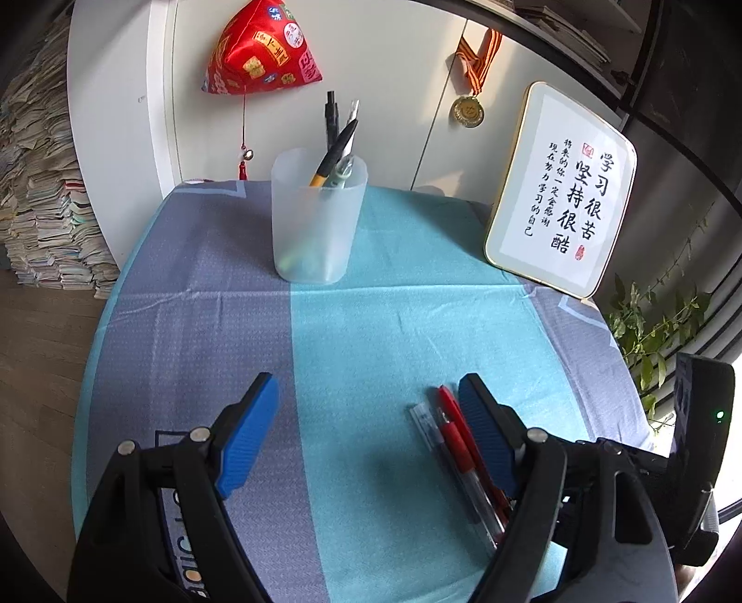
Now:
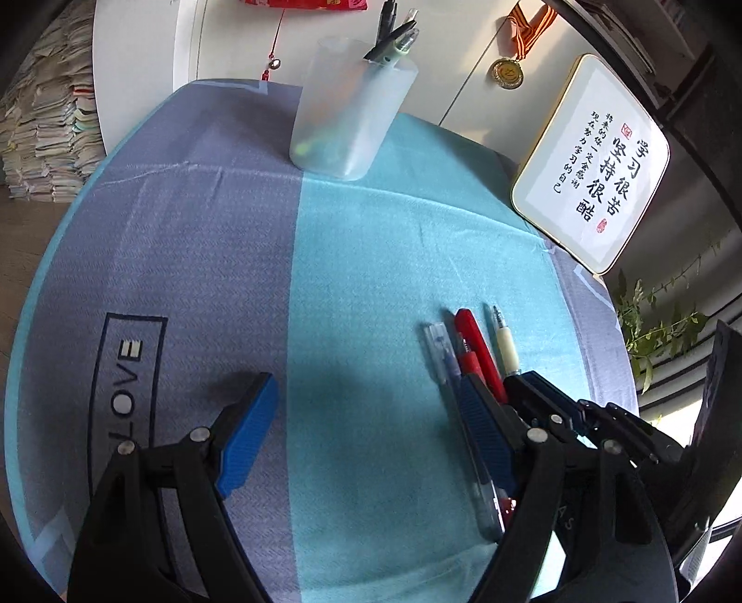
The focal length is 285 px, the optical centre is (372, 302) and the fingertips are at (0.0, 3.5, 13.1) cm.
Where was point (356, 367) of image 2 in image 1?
[357, 450]
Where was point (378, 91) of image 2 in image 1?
[337, 206]
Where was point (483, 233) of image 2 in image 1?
[460, 302]
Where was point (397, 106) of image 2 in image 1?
[355, 213]
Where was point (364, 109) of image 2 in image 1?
[329, 223]
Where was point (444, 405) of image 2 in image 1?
[432, 468]
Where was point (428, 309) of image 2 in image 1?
[412, 391]
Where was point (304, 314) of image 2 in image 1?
[310, 416]
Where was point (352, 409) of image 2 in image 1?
[357, 483]
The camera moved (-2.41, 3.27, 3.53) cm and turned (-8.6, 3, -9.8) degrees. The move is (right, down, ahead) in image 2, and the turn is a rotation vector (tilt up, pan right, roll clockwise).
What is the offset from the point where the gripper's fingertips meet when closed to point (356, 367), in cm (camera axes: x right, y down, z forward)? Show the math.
In image 1: (357, 450)
Lens distortion: too large to triangulate
Estimated depth ≈ 13.8 cm
Right of the camera = (x - centre x) × depth / focal length = (356 - 372) × 13.8 / 285 = -0.8 cm
Down from the camera = (y - centre y) × depth / focal length = (367 - 302) × 13.8 / 285 = 3.1 cm
From the fingertips = (right, down, depth) - fingertips = (-0.8, 3.1, 13.8) - (0.0, 3.5, 13.1) = (-0.8, -0.4, 0.7) cm
Between the fingers? maybe
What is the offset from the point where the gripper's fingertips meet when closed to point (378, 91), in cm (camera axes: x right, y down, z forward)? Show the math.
In image 1: (337, 206)
Lens distortion: too large to triangulate
Estimated depth ≈ 13.7 cm
Right of the camera ≈ 0.4 cm
Down from the camera ≈ -12.7 cm
From the fingertips = (right, down, depth) - fingertips = (0.4, -12.7, 13.7) - (0.0, 3.5, 13.1) = (0.4, -16.2, 0.6) cm
Between the fingers? no
